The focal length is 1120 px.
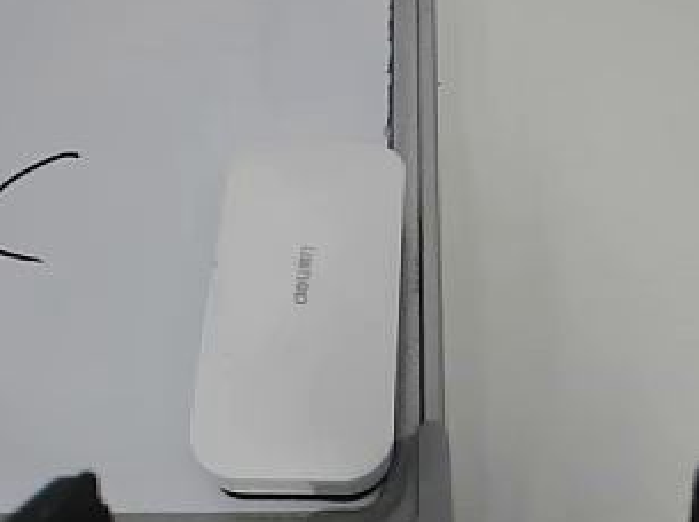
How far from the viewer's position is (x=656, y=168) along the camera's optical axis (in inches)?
17.14

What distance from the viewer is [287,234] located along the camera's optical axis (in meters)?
0.39

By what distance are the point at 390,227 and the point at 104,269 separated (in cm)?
10.6

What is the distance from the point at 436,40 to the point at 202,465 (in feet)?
0.76

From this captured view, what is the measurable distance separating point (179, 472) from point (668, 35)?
0.917 feet

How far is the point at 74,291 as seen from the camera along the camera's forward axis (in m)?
0.40

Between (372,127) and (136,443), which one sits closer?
(136,443)

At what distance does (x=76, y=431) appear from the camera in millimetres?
369

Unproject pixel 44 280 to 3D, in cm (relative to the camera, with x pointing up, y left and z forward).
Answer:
(-0.7, 10.8, 40.7)

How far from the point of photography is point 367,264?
0.37m

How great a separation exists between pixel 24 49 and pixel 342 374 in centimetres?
22.6

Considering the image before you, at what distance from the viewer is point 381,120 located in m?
0.45

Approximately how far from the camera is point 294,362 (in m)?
0.35

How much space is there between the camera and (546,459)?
362 millimetres

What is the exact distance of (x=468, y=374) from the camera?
1.255 feet

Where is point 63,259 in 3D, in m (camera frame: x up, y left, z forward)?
(0.000, 0.103, 0.412)

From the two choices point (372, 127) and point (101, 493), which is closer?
point (101, 493)

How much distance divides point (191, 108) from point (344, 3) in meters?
0.09

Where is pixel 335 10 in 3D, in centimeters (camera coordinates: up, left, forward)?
(10.8, 0.6, 49.0)

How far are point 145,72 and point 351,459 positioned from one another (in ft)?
0.70
